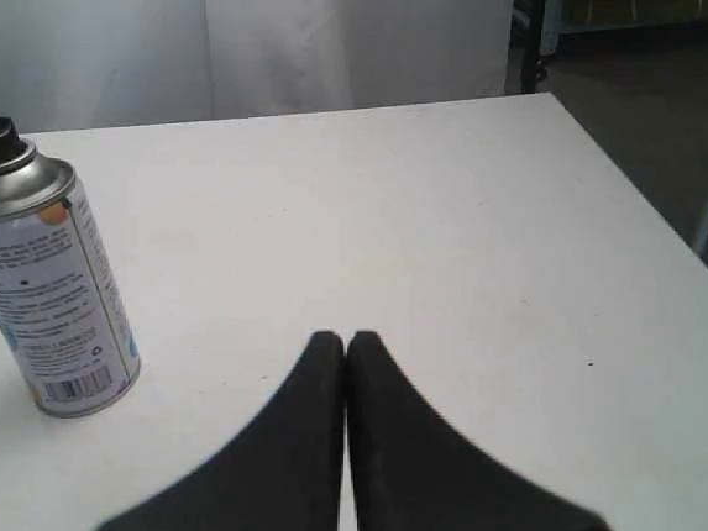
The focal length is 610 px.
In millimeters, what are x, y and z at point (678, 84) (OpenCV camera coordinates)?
(1328, -743, 2529)

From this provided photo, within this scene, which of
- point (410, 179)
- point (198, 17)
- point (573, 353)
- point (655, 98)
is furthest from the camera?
point (655, 98)

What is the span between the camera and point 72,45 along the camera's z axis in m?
0.808

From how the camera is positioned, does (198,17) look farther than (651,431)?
Yes

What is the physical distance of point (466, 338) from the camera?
386 millimetres

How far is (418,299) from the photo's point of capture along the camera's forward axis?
16.43 inches

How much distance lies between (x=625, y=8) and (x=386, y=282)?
272.4 centimetres

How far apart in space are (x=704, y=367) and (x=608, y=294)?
2.89 inches

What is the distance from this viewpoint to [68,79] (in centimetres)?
83.3

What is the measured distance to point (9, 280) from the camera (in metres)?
0.282

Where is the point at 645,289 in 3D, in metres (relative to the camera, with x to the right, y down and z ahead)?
(0.196, 0.016, 0.420)

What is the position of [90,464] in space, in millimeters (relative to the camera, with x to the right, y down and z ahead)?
(-137, 103, 319)

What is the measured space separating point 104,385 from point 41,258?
0.092 meters

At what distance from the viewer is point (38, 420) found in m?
0.342

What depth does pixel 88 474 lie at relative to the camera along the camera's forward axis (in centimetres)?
31.5

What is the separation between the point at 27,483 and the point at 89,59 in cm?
67.3

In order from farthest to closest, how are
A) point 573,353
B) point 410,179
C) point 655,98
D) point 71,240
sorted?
point 655,98
point 410,179
point 573,353
point 71,240

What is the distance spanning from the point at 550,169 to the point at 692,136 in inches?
75.27

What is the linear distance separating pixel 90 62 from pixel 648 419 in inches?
31.41

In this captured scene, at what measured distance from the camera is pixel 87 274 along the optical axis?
30.8cm

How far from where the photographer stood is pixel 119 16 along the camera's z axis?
79.5 cm

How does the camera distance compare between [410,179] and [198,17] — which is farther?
[198,17]

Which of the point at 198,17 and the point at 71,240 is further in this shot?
the point at 198,17
